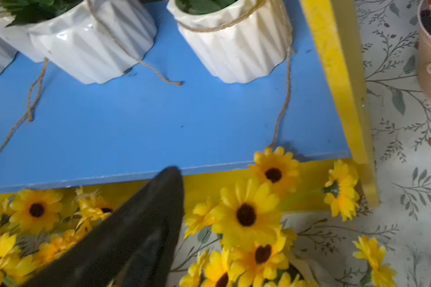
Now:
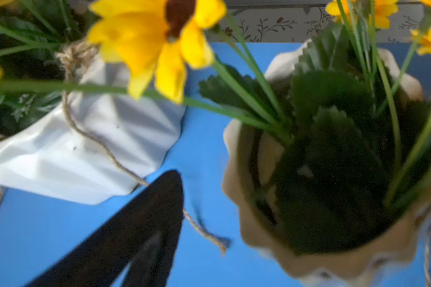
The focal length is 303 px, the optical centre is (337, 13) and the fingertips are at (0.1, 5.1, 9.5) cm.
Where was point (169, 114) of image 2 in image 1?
[146, 28]
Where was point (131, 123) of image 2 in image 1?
[123, 22]
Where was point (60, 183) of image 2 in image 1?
[85, 54]
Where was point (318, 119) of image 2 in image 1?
out of view
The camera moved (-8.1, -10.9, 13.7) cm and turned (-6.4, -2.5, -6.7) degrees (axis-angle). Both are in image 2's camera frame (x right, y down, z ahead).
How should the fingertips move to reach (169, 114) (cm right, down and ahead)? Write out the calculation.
Same point in image 1: (146, 28)
Lens distortion: small
Corrected for the turn = (146, 28) rotated by (6.4, 2.5, 6.7) degrees = (165, -27)
Parallax in y = -27 − 114 = -141 px
Pixels from centre = -27 − 13 = -40 px
Depth = (focal length × move down − pixels from centre × move ahead) / parallax = (303 × (-10.9) − (-40) × 13.7) / (-141) = (-3302.7 − (-548)) / (-141) = -2754.7 / (-141) = 19.5 cm
Right of the camera ≈ -10.8 cm
Down from the camera ≈ 6.1 cm
From the fingertips = (right, down, depth) − fingertips = (-10.8, 6.1, 19.5) − (0.1, 5.1, 9.5) = (-10.9, 1.0, 10.0) cm
Between the fingers? no
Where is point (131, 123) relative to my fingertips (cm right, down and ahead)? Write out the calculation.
Same point in image 1: (123, 22)
Lens distortion: small
Corrected for the turn = (123, 22) rotated by (6.4, 2.5, 6.7) degrees = (143, -35)
Parallax in y = -35 − 123 = -158 px
Pixels from centre = -35 − 13 = -48 px
Depth = (focal length × move down − pixels from centre × move ahead) / parallax = (303 × (-10.9) − (-48) × 13.7) / (-158) = (-3302.7 − (-657.6)) / (-158) = -2645.1 / (-158) = 16.7 cm
Right of the camera ≈ -11.3 cm
Down from the camera ≈ 5.7 cm
From the fingertips = (right, down, depth) − fingertips = (-11.3, 5.7, 16.7) − (0.1, 5.1, 9.5) = (-11.4, 0.6, 7.2) cm
Between the fingers? no
